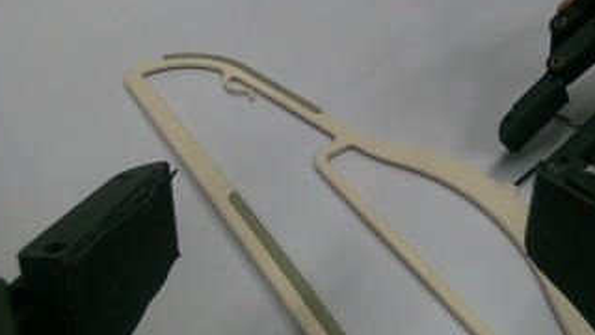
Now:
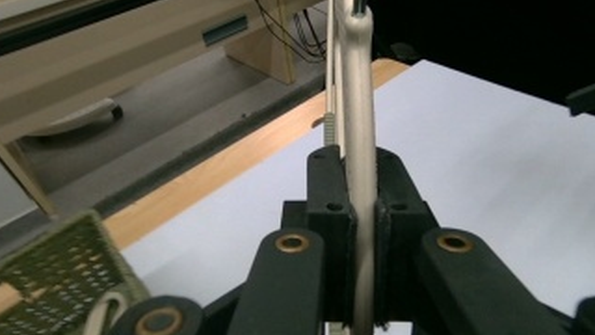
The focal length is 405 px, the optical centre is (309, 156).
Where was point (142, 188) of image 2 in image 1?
hidden
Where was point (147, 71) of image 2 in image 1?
out of view
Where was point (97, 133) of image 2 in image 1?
out of view
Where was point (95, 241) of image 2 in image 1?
out of view
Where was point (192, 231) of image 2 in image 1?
out of view
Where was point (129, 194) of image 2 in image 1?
hidden
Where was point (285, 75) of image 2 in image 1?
out of view
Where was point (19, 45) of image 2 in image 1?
out of view
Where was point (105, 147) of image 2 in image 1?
out of view
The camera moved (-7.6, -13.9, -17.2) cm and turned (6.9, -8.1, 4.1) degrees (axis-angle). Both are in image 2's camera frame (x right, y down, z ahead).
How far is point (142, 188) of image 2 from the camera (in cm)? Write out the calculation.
Same point in image 1: hidden, so can't triangulate
Depth ~ 150.6 cm
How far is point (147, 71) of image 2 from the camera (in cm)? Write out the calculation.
Same point in image 1: out of view, so can't triangulate
Depth ~ 148.7 cm
